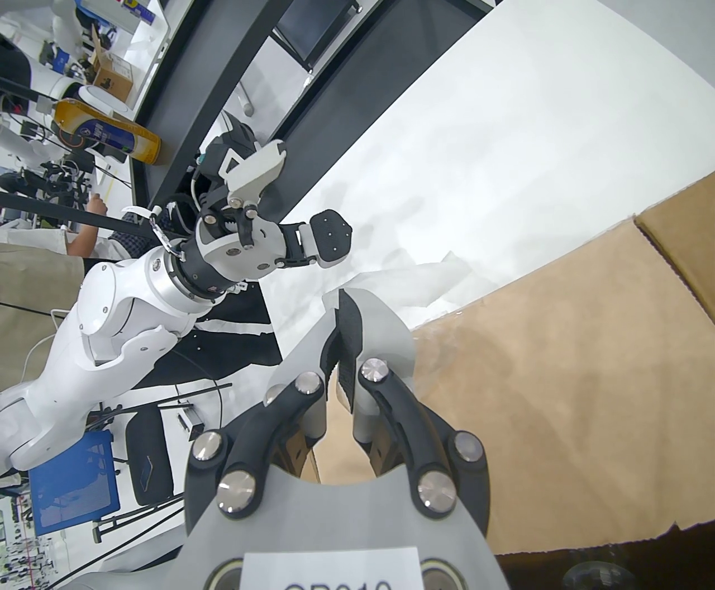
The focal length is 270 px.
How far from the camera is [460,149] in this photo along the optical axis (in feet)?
1.07

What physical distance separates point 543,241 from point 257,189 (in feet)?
0.89

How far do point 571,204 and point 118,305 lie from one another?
0.44 m

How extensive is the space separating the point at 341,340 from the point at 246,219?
139 millimetres

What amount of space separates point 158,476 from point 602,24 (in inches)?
61.55

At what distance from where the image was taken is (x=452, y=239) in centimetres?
32.2

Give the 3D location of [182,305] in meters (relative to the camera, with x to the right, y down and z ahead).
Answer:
(-0.165, 0.013, 0.253)

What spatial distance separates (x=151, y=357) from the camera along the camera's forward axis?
11.02 inches

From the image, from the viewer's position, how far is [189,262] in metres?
0.23

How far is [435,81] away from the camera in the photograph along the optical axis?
352 millimetres

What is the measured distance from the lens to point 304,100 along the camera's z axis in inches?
31.48

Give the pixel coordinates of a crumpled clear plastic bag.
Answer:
[408,281]

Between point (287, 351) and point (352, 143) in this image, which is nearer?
point (287, 351)

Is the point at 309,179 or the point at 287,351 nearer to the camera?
the point at 287,351

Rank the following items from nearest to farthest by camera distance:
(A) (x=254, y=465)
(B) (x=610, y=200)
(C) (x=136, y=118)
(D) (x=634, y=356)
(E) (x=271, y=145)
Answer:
(A) (x=254, y=465)
(D) (x=634, y=356)
(E) (x=271, y=145)
(B) (x=610, y=200)
(C) (x=136, y=118)

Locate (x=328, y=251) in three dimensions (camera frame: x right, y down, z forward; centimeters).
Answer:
(-2.7, -3.8, 26.7)

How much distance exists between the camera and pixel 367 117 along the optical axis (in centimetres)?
66.7

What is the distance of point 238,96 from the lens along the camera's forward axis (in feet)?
5.29
